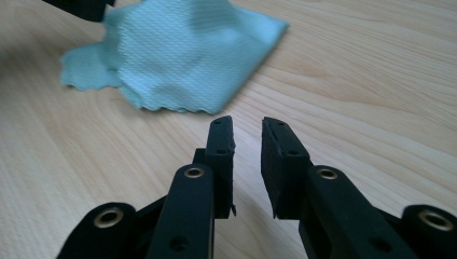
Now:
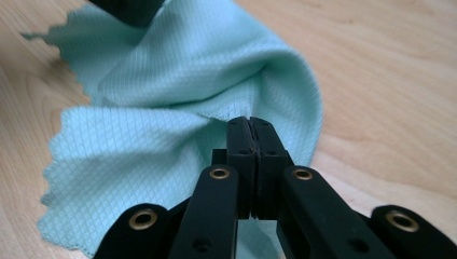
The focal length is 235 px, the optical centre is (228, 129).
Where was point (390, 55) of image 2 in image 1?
[350, 20]
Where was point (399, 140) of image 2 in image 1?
[353, 75]
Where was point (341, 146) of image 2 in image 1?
[305, 80]
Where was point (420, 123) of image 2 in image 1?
[372, 63]
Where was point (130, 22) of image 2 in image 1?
moved
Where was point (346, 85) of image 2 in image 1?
[312, 42]
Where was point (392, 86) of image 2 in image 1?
[350, 41]
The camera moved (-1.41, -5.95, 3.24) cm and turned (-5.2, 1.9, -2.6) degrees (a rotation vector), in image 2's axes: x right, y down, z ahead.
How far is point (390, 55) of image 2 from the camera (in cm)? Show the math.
Same point in image 1: (350, 20)
Lens distortion: small
Corrected for the turn = (350, 20) rotated by (5.2, -1.9, 2.6) degrees = (351, 1)
Shift in y = 1 - 55 = -54 px
Pixels from centre = 1 - 129 = -128 px
Depth = (focal length · move down - pixels from centre · move ahead) / shift = (235 · (-5.95) - (-128) · 3.24) / (-54) = (-1398.25 - (-414.72)) / (-54) = -983.53 / (-54) = 18.2 cm
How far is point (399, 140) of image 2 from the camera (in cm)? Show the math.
Same point in image 1: (353, 75)
Lens distortion: small
Corrected for the turn = (353, 75) rotated by (5.2, -1.9, 2.6) degrees = (349, 59)
Shift in y = 59 - 140 = -81 px
Pixels from centre = 59 - 129 = -70 px
Depth = (focal length · move down - pixels from centre · move ahead) / shift = (235 · (-5.95) - (-70) · 3.24) / (-81) = (-1398.25 - (-226.8)) / (-81) = -1171.45 / (-81) = 14.5 cm
